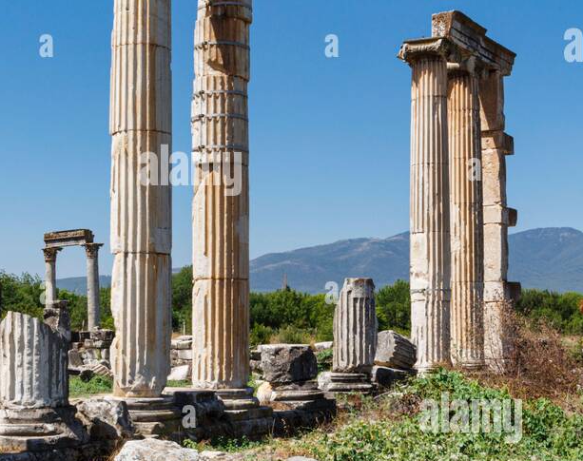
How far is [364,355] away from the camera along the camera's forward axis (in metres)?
18.3

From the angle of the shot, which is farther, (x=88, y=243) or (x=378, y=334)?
(x=88, y=243)

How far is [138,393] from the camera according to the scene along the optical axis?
530 inches

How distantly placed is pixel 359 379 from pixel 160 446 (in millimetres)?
10014

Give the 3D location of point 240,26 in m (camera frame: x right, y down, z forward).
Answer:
(-0.84, -3.32, 15.62)

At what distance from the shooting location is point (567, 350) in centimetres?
2223

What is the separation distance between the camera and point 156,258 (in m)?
13.5

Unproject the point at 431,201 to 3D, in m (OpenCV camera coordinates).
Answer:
(2.91, -0.60, 20.74)

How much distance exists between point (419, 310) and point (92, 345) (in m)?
17.5

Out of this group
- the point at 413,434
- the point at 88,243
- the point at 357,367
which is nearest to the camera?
the point at 413,434

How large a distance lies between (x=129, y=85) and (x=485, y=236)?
14.2 meters

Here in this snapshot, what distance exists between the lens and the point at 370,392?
18.2 meters

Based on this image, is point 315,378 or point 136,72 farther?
point 315,378

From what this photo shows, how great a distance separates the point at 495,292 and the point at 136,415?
1309 cm

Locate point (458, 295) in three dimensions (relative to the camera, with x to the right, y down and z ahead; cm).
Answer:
(369, 144, 2204)

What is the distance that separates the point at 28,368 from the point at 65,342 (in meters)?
0.76

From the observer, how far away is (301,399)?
16.7m

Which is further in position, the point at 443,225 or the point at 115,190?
the point at 443,225

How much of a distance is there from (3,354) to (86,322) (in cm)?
3650

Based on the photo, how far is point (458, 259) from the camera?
2228cm

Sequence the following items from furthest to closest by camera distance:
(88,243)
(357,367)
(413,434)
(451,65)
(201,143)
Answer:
(88,243) > (451,65) > (357,367) > (201,143) > (413,434)

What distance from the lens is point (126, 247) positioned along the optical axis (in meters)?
13.4

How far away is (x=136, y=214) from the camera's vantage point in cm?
1335
